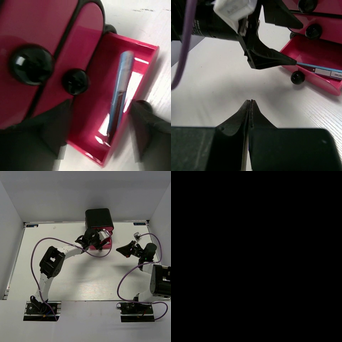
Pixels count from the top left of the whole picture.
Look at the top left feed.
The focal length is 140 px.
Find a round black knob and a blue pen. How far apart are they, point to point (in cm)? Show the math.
Round black knob: pixel (31, 64), depth ≈ 9.7 cm
Blue pen: pixel (120, 88), depth ≈ 21.4 cm
Gap in the image plane ≈ 7.8 cm
Depth gap = 21.4 - 9.7 = 11.7 cm
Distance = sqrt(gap in the image plane^2 + depth gap^2) = sqrt(7.8^2 + 11.7^2) = 14.1 cm
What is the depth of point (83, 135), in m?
0.224
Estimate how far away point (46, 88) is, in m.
0.136
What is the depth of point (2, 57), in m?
0.092
